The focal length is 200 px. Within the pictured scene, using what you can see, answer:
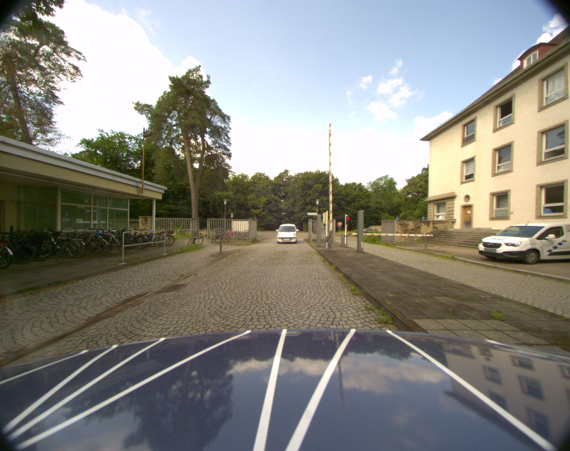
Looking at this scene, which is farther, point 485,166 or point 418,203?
point 418,203

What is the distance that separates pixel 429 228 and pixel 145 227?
29.0 metres

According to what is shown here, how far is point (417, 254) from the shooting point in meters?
13.3

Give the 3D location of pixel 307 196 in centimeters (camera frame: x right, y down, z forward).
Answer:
(671, -882, 6166)

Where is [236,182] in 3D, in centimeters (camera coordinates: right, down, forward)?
(-1585, -1408, 6659)

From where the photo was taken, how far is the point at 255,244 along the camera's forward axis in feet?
59.4

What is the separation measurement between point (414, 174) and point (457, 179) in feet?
142

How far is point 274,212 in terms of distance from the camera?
62141mm

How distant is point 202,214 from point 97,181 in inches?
2163

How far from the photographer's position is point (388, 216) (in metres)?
72.8

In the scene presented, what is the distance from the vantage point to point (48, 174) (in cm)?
697

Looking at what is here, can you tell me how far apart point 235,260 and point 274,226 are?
172 feet

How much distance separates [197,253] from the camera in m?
11.8

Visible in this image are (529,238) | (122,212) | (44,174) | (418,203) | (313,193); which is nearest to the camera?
(44,174)

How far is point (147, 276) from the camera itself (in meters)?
6.77

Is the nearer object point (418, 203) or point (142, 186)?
point (142, 186)

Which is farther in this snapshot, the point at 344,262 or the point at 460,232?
the point at 460,232

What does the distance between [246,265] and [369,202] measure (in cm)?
6576

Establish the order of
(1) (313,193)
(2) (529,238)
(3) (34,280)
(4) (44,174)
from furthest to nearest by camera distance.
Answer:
1. (1) (313,193)
2. (2) (529,238)
3. (4) (44,174)
4. (3) (34,280)

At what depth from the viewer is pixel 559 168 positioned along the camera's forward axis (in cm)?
1220

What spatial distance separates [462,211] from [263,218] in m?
47.6

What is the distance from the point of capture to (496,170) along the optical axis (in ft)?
52.8

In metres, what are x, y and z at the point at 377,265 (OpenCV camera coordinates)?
(3.41, 1.49, 7.49)
